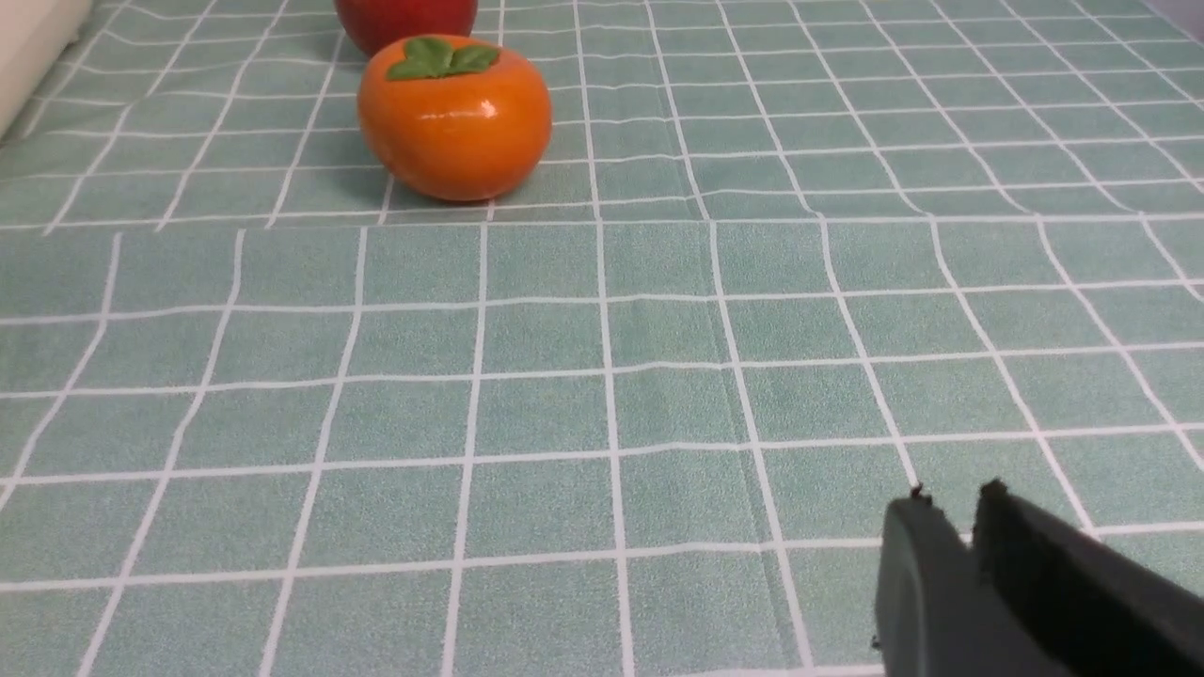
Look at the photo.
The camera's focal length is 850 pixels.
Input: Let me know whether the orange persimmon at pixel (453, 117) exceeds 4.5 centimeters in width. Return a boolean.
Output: true
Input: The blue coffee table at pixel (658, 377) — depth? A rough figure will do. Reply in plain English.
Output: In camera coordinates, the blue coffee table at pixel (658, 377) has a depth of 31 centimeters.
